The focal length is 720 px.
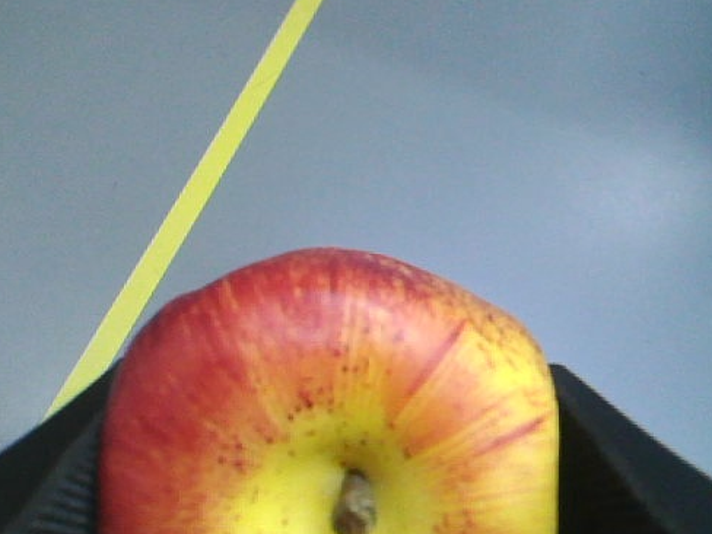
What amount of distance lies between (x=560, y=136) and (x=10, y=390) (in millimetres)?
1098

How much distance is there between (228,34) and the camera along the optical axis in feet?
5.143

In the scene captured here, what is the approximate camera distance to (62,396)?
4.103 feet

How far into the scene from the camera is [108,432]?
0.098 metres

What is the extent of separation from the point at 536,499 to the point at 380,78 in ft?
4.745

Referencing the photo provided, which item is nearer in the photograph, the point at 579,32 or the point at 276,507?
the point at 276,507

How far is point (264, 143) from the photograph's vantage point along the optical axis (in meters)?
1.443

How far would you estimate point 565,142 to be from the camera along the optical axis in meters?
1.370

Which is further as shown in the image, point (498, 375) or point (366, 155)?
point (366, 155)

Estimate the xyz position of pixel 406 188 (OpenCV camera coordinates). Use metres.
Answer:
(0.097, -0.149, 1.365)

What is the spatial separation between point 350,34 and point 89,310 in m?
0.781

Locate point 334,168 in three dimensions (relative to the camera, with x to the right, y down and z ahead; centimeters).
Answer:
(-4.0, -19.3, 140.1)

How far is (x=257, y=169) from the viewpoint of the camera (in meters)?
1.421

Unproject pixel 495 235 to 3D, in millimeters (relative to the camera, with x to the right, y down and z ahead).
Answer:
(254, -58, 1309)

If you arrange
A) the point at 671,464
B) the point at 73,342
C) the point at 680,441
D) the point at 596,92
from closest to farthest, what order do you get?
the point at 671,464
the point at 680,441
the point at 73,342
the point at 596,92

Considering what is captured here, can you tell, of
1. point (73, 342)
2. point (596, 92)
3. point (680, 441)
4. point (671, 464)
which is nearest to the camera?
point (671, 464)

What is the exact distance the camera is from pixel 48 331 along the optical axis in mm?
1304

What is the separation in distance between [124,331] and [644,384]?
888 millimetres

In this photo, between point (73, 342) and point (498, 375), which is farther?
point (73, 342)

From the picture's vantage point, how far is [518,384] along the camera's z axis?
10.1cm

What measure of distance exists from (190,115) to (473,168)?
0.592 meters

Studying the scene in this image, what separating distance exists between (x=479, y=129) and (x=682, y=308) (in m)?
0.489

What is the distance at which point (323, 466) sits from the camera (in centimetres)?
9.9
